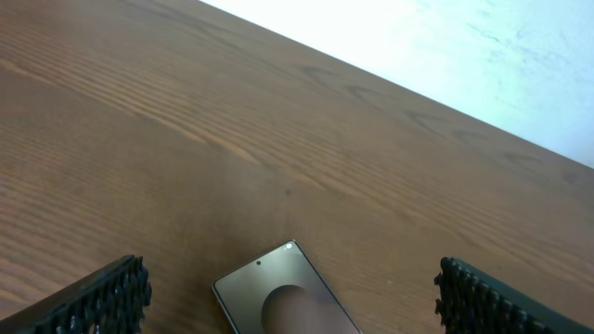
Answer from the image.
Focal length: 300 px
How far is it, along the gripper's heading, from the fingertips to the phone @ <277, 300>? around 85 mm
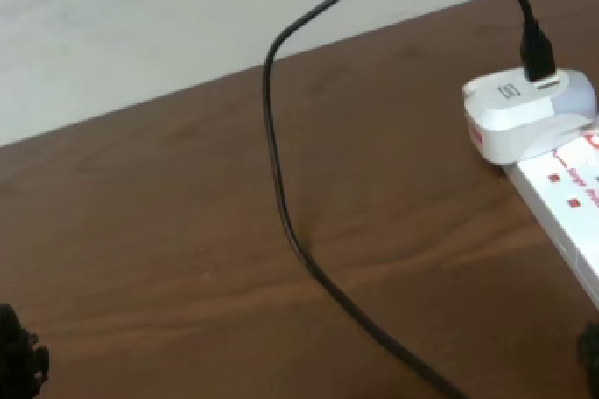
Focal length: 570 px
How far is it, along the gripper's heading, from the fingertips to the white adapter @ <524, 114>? around 224 mm
